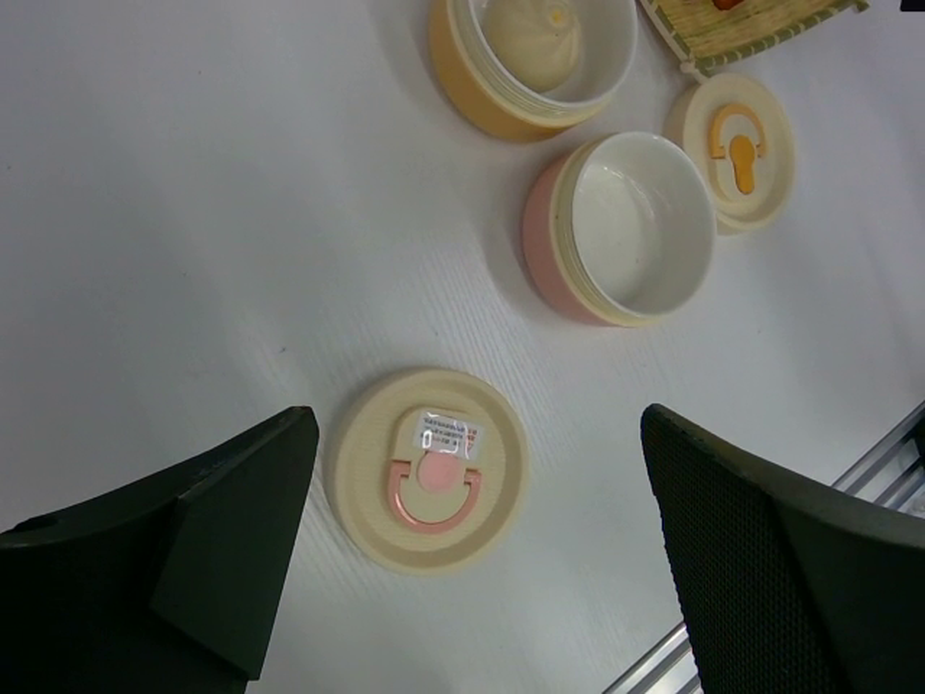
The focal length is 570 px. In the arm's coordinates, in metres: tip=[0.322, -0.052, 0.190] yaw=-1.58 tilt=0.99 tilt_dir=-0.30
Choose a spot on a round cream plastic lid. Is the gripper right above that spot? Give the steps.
Round cream plastic lid: pixel (422, 509)
Spot straight below the gripper: (352, 399)
Error right in the image ≈ 0.038 m
Error up in the image ≈ -0.061 m
Image right, in the arm's axes = (cos(yaw), sin(yaw)) = (cos(-1.58), sin(-1.58)) = (-0.009, -1.000)
Image up, in the arm's axes = (-sin(yaw), cos(yaw)) = (1.000, -0.009)
Move = error right · image right + error up · image up = 0.038 · (-0.009, -1.000) + (-0.061) · (1.000, -0.009) = (-0.061, -0.037) m
Target = tip + move = (0.322, -0.052) + (-0.061, -0.037) = (0.261, -0.089) m
Length of the move = √((-0.061)² + (-0.037)²) = 0.071 m
Lined up (within 0.02 m)? 0.071 ≥ 0.02, so no
